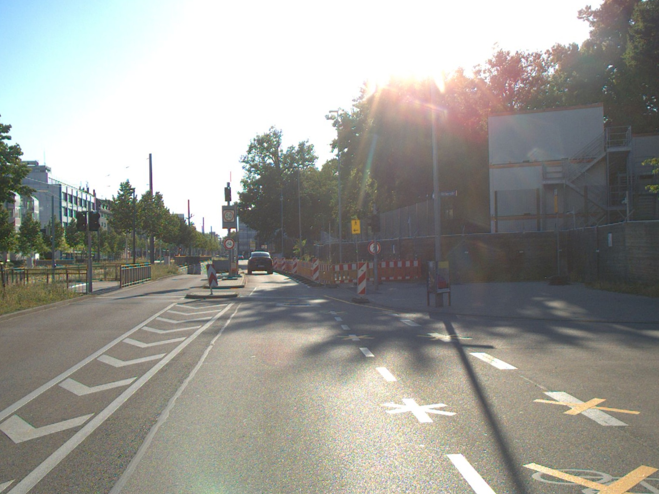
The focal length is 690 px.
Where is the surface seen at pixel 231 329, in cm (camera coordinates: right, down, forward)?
(-203, 162, 1423)

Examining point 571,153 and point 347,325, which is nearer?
point 347,325

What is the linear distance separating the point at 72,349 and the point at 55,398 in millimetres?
4015

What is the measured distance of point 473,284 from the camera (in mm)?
29639

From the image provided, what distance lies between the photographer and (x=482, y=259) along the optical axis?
106ft

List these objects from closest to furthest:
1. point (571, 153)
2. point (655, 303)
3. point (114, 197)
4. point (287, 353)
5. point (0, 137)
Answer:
point (287, 353) → point (655, 303) → point (0, 137) → point (571, 153) → point (114, 197)

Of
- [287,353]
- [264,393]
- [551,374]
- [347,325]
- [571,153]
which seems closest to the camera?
[264,393]

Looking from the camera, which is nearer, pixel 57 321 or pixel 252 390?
pixel 252 390

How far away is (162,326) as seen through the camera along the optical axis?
48.8 feet

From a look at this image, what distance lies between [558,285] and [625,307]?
8904 millimetres

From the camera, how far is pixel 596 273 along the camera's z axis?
1015 inches

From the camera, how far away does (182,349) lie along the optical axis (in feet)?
36.9

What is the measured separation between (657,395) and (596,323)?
27.5 ft

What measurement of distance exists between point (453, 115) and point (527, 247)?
22887mm

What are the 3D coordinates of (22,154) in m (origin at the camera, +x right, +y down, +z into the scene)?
(-9.92, -2.84, 22.11)

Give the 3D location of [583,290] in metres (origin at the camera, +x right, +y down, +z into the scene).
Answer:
(8.66, 1.40, 23.67)

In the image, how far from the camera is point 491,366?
358 inches

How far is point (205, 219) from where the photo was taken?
37667 mm

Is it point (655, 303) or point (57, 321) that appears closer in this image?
point (57, 321)

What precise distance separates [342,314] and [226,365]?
862cm

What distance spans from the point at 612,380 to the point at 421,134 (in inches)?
1752

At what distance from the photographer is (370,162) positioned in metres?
52.3

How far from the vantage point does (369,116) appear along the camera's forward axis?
5193 centimetres
